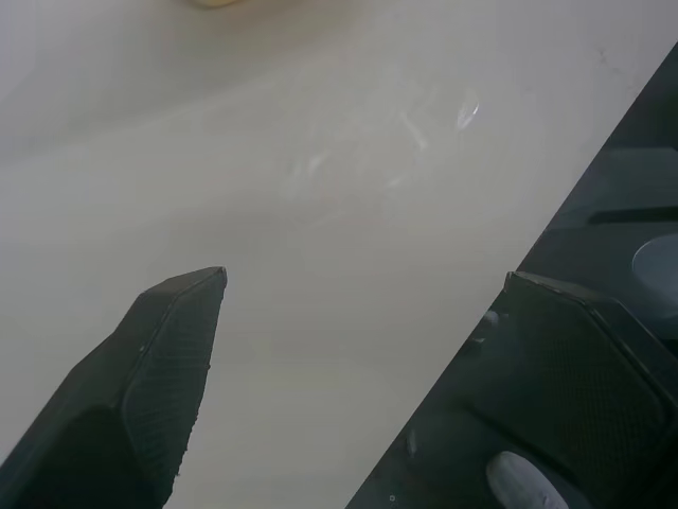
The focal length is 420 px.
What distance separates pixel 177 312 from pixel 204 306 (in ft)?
0.045

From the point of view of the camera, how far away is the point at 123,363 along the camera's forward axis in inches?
2.41

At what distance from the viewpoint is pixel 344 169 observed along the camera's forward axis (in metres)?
0.224

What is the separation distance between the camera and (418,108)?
230 mm

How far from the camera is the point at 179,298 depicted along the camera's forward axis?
0.074 meters

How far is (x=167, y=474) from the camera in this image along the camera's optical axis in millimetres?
68

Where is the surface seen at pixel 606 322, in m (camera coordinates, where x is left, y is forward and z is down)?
(-0.045, 0.069, 0.011)

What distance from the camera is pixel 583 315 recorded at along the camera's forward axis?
72 mm

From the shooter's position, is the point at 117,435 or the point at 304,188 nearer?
the point at 117,435

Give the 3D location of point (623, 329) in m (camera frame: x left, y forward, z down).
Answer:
(-0.047, 0.068, 0.012)

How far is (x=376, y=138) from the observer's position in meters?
0.228

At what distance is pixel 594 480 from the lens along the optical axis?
6.6 cm

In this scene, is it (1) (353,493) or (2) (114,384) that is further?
(1) (353,493)

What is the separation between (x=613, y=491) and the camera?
0.063m

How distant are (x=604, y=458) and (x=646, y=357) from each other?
18mm

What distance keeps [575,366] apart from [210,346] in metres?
0.072

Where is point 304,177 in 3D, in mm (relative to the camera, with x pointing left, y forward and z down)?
(18, 223, -42)

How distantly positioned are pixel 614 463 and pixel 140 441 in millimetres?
72

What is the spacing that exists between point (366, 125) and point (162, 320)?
186mm
